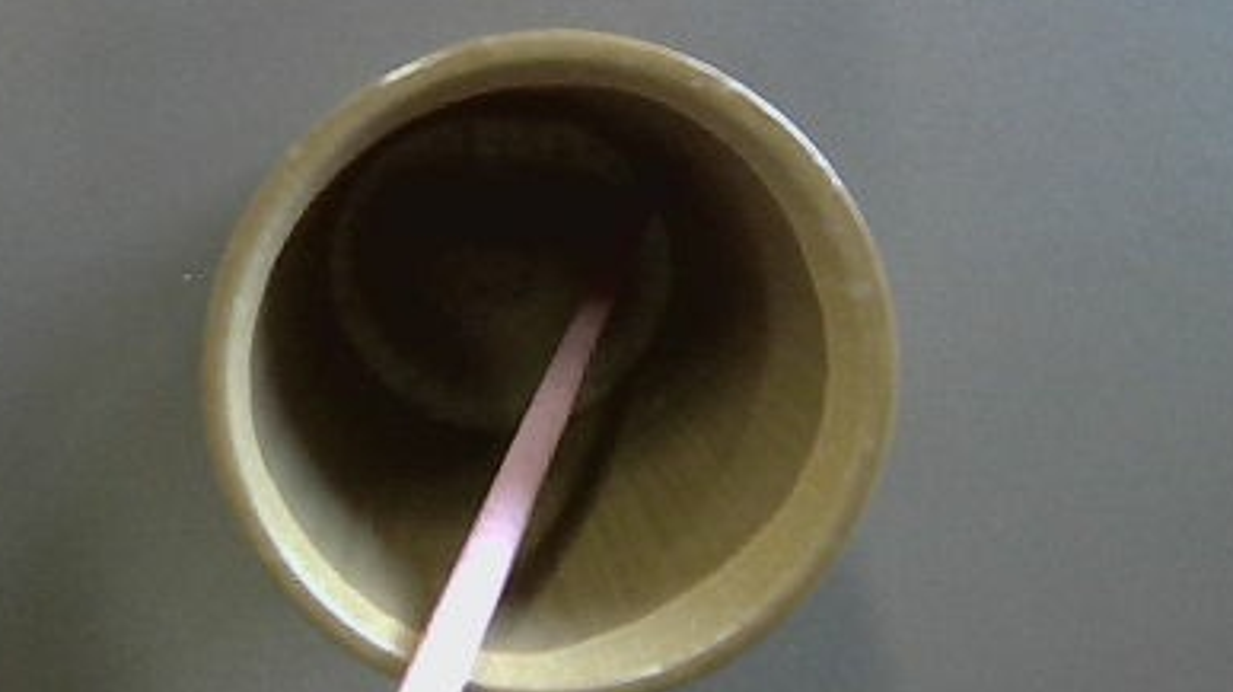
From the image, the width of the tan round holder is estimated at 3.3 inches.
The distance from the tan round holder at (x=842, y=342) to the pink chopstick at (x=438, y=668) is 2.5 inches.
